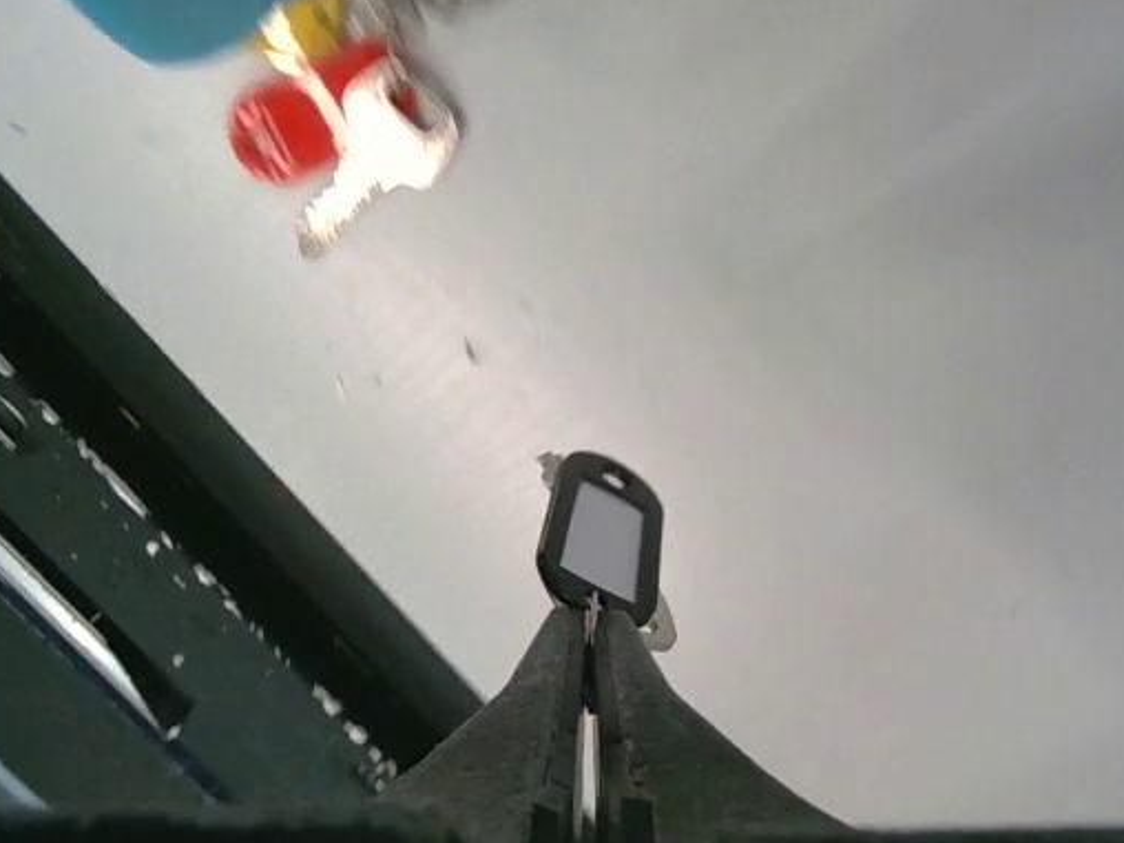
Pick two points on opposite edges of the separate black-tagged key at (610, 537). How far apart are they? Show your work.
Physical size ≈ 2.2 cm
Edge pixels: (544, 522), (661, 549)
Apparent size = √((661 − 544)² + (549 − 522)²) = 120 px
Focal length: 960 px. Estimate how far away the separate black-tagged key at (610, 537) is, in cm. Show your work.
Distance = focal length × physical size / apparent size = 960 × 2.2 / 120 = 17.6 cm
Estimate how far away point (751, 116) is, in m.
0.210
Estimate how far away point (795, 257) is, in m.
0.221
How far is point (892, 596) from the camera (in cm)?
24.9
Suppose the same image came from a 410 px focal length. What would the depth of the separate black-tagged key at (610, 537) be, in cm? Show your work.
Distance = focal length × physical size / apparent size = 410 × 2.2 / 120 = 7.5 cm
